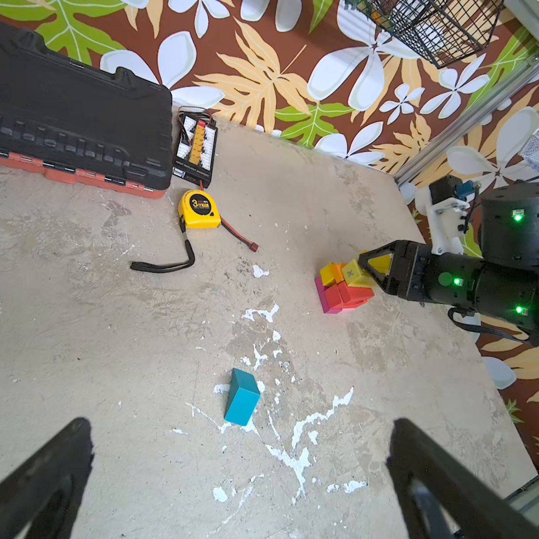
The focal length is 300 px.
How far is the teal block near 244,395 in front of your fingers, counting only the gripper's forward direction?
About 18.6 centimeters
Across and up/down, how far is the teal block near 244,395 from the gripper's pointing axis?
Right: 0.7 centimeters, down: 19.1 centimeters
